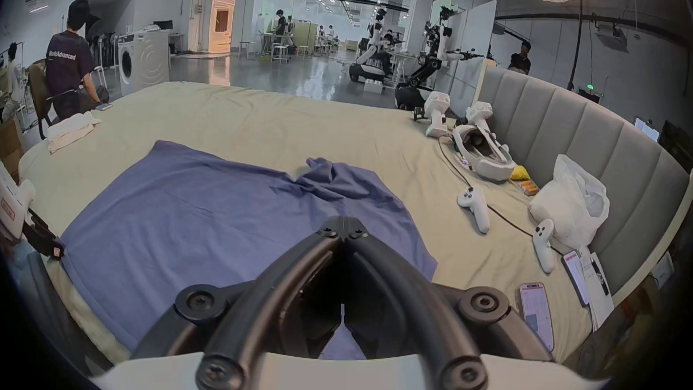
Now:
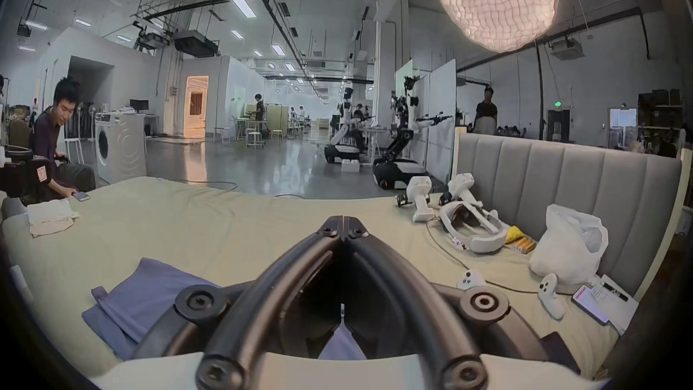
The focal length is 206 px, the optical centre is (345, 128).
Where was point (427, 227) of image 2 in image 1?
[439, 142]
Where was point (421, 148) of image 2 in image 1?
[446, 82]
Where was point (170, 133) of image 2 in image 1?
[194, 50]
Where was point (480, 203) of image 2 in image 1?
[494, 135]
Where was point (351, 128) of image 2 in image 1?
[379, 50]
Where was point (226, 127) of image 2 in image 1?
[252, 41]
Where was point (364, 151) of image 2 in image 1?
[389, 75]
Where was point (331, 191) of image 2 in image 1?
hidden
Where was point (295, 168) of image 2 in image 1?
[318, 84]
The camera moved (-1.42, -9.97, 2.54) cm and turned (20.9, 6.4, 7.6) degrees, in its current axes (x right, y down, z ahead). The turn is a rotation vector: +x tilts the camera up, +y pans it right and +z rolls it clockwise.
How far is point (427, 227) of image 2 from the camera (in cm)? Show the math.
Match in image 1: (439, 142)
Lens distortion: too large to triangulate
Estimated depth ~ 70.0 cm
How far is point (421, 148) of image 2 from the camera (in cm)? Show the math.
Match in image 1: (446, 82)
Lens distortion: too large to triangulate
Estimated depth ~ 364.4 cm
